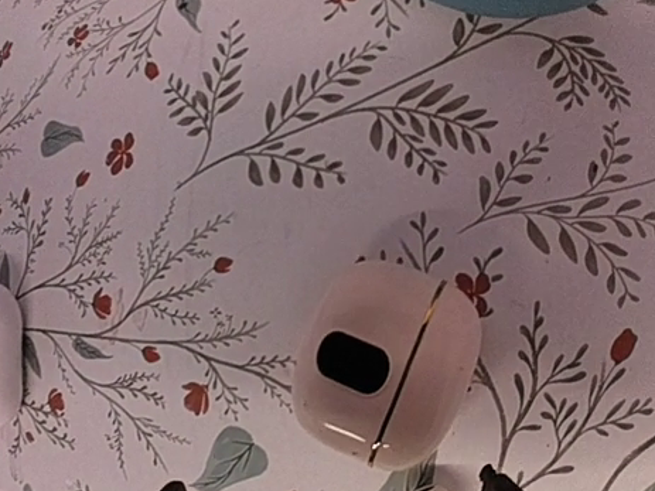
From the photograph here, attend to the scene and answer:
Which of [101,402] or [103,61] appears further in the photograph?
[103,61]

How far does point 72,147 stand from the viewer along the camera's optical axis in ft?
0.63

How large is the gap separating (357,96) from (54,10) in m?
0.19

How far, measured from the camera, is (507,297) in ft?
0.42

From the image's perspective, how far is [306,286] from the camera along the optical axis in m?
0.15

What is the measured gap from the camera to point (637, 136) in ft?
0.39

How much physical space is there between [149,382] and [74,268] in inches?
2.38

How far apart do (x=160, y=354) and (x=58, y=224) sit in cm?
8.0

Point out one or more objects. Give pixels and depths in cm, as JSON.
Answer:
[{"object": "white charging case", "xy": [386, 362], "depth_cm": 11.3}]

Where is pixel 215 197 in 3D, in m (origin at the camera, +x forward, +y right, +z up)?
(0.162, -0.038, 0.017)

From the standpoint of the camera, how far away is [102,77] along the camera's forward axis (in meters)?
0.19

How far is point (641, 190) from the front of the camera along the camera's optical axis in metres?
0.12

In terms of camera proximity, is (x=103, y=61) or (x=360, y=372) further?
(x=103, y=61)

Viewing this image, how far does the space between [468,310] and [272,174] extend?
3.04 inches

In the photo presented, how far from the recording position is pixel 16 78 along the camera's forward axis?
218mm

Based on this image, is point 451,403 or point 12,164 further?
point 12,164

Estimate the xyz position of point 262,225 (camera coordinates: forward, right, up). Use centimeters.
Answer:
(15.5, -2.1, 0.6)

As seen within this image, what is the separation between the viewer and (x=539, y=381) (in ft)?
0.40
